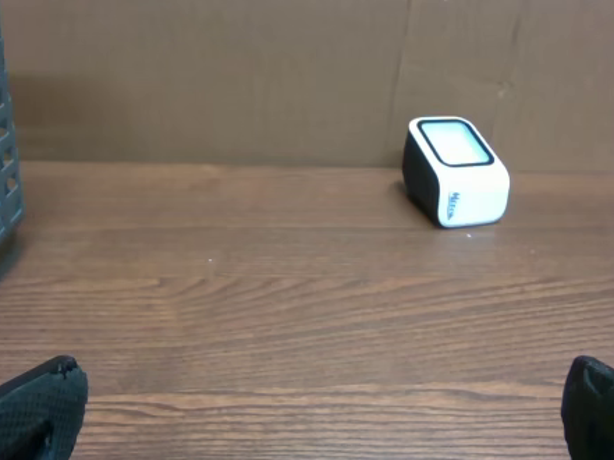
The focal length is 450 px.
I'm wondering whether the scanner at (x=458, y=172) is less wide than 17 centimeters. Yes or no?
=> Yes.
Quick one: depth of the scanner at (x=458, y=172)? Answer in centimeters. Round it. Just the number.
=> 48
